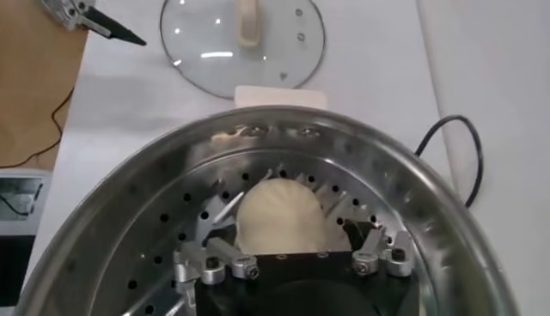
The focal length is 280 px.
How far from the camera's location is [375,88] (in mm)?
494

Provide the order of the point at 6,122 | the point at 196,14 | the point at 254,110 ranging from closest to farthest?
the point at 254,110
the point at 196,14
the point at 6,122

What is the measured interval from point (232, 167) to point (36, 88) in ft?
4.32

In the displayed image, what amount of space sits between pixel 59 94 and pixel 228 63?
107.1 centimetres

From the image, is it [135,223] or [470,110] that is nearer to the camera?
[135,223]

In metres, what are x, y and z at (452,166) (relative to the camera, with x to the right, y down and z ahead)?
(0.290, 0.005, 0.466)

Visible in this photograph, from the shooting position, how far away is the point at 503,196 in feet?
1.47

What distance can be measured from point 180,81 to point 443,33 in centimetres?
48.1

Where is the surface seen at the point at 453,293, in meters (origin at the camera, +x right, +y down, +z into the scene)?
(0.131, 0.097, 0.209)

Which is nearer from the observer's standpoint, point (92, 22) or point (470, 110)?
point (92, 22)

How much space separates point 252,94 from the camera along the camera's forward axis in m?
0.24

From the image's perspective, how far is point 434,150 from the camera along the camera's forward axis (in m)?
0.48

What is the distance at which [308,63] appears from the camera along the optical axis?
47.4 cm

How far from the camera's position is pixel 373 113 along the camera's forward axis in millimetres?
478

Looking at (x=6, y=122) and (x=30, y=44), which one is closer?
(x=6, y=122)

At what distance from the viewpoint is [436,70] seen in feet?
1.69

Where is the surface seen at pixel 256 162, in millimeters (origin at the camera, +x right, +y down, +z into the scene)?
(-19, 0, 263)

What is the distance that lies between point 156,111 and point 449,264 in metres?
0.40

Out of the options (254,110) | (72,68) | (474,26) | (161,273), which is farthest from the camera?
(72,68)

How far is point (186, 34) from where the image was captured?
0.46m

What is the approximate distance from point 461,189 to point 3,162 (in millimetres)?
1417

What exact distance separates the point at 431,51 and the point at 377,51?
10.9 cm

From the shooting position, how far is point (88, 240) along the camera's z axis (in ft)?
0.57
